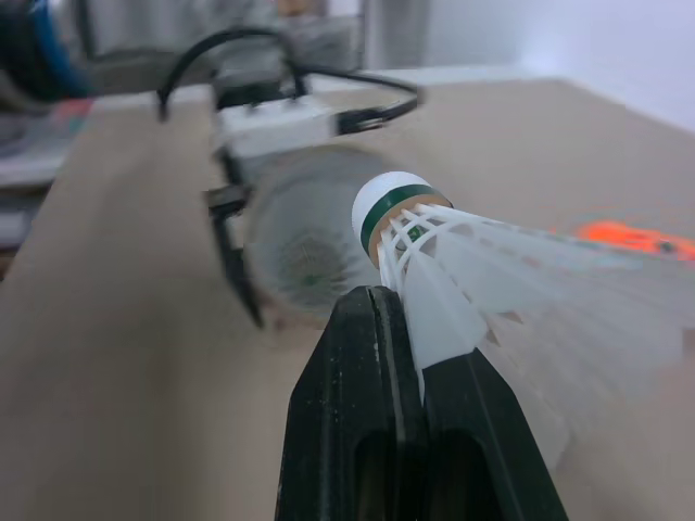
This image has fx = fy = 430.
Roughly how far is the spot at pixel 338,130 from the spot at pixel 240,143 in the actual scene (meters)?
=> Around 0.047 m.
How far back from the lens is the spot at pixel 338,130 (meters)?
=> Around 0.204 m.
From the camera's point of view, is the spot at pixel 98,65 more than 0.5 m away? Answer yes or no.
=> No.
Tell me by how much the spot at pixel 20,370 is farther from the camera than the spot at pixel 300,410. Report lengths in meters.
=> Around 0.180 m.
Tell me how far into the scene the spot at pixel 240,143 sits, measured from the camera. Report lengths in meters.
=> Around 0.187 m.
Which of these two is further from the camera: the spot at pixel 359,226, the spot at pixel 188,20?
=> The spot at pixel 188,20.
Could you work out the distance between the spot at pixel 359,226 and the spot at pixel 188,20 (meters)?
=> Around 0.194 m.
If I drew a straight line from the spot at pixel 20,370 to the spot at pixel 98,65, how long would it be (meters)?
=> Around 0.182 m.
